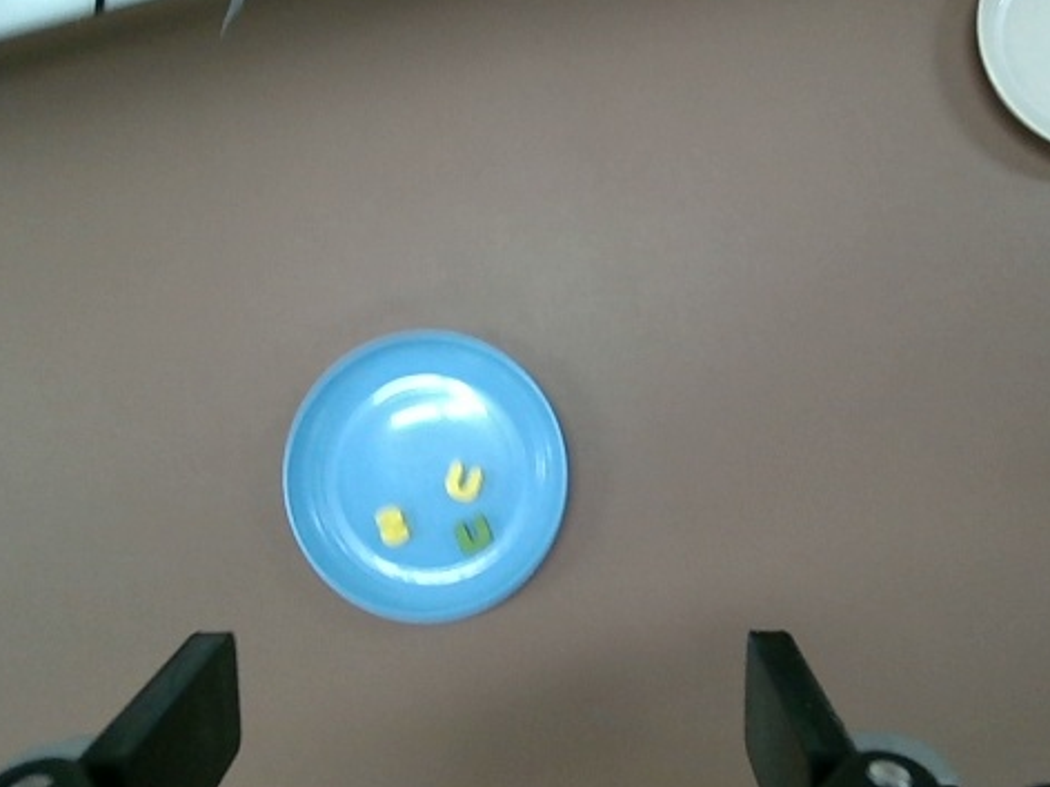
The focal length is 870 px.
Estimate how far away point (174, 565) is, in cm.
61.8
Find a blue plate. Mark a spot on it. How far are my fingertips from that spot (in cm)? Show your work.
Where the fingertips would meet: pixel (495, 649), depth ~ 16.4 cm
Blue plate: pixel (365, 425), depth ~ 62.1 cm
Forward = object depth - fingertip depth = 62.1 - 16.4 = 45.7 cm
Right of the fingertips ~ -12.2 cm
Down from the fingertips ~ 1.1 cm
Straight-line distance = sqrt(forward**2 + right**2 + down**2) = sqrt(45.7**2 + (-12.2)**2 + 1.1**2) = 47.3 cm
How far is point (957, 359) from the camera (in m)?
0.623
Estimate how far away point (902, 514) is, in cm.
61.1
